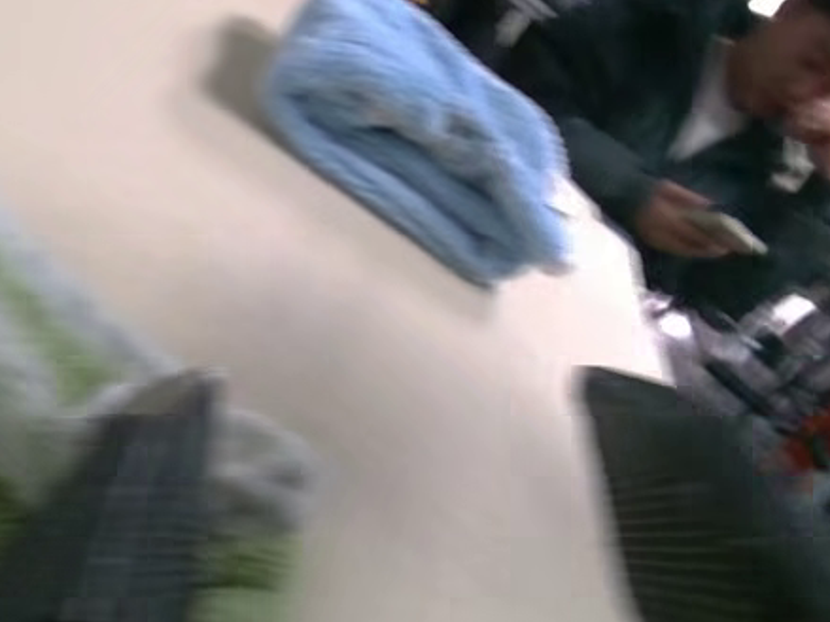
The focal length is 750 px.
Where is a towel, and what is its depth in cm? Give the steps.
Position in the image: (373, 93)
Opposite edges: (288, 33), (567, 233)
Apparent size = √((567 - 288)² + (233 - 33)²) = 343 px
Real size ≈ 15.0 cm
Distance from the camera = focal length · real size / apparent size = 750 · 15.0 / 343 = 32.8 cm
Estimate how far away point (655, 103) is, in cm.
101.9
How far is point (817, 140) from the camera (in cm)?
97.5
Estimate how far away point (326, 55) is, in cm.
29.5
